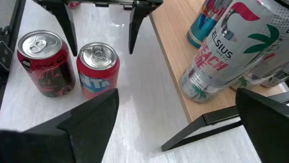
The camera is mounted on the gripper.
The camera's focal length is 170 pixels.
The darker red can at <45, 63> measures 0.066 meters across.
The length of the darker red can at <45, 63> is about 0.123 meters.
From the look of it, the darker red can at <45, 63> is 0.240 meters from the camera.
